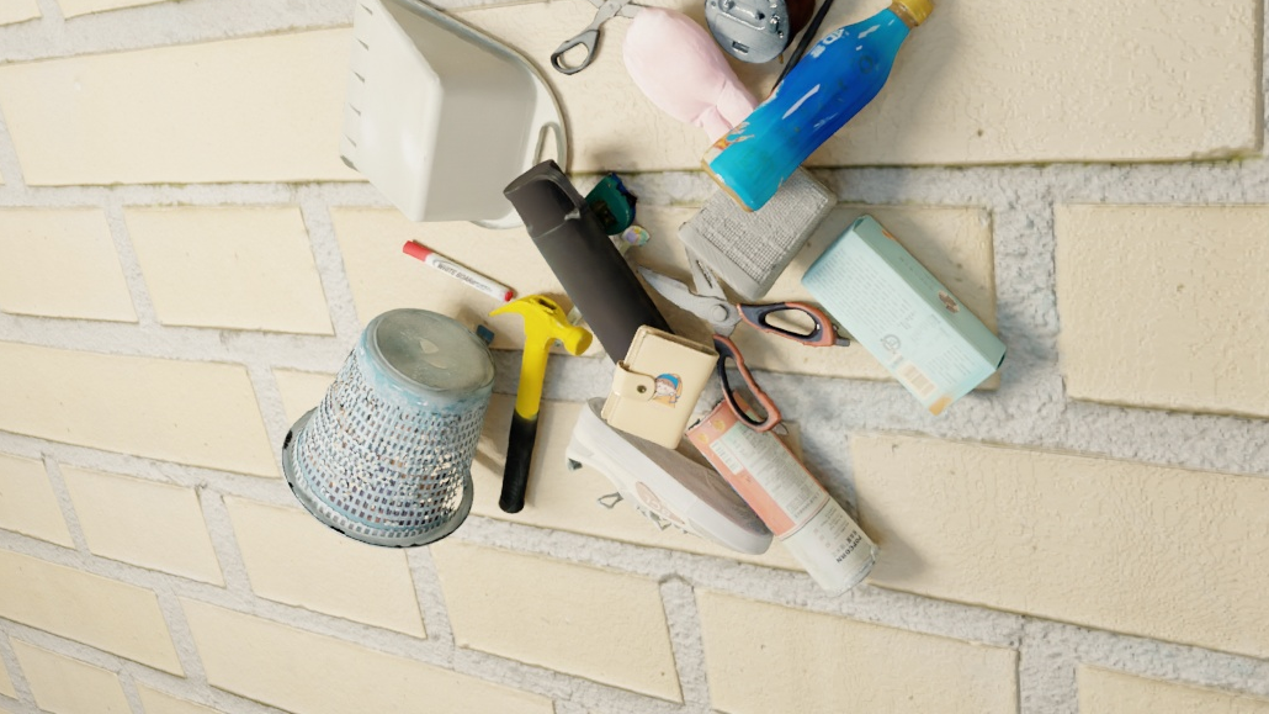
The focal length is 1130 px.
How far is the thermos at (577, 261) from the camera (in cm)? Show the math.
Opposite edges: (526, 172), (633, 339)
Real span across the view ≈ 19.4 cm
Span in pixels = √((633 - 526)² + (339 - 172)²) = 198 px
Distance = focal length × real span / span in pixels = 1130 × 19.4 / 198 = 110.7 cm
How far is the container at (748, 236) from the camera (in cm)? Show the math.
Opposite edges: (805, 169), (717, 277)
Real span across the view ≈ 12.3 cm
Span in pixels = √((805 - 717)² + (277 - 169)²) = 139 px
Distance = focal length × real span / span in pixels = 1130 × 12.3 / 139 = 100.0 cm
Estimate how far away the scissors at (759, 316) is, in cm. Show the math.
Opposite edges: (641, 266), (767, 432)
Real span across the view ≈ 20.1 cm
Span in pixels = √((767 - 641)² + (432 - 266)²) = 208 px
Distance = focal length × real span / span in pixels = 1130 × 20.1 / 208 = 109.2 cm
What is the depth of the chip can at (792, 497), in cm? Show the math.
Opposite edges: (708, 411), (861, 580)
Real span across the view ≈ 22.5 cm
Span in pixels = √((861 - 708)² + (580 - 411)²) = 228 px
Distance = focal length × real span / span in pixels = 1130 × 22.5 / 228 = 111.5 cm
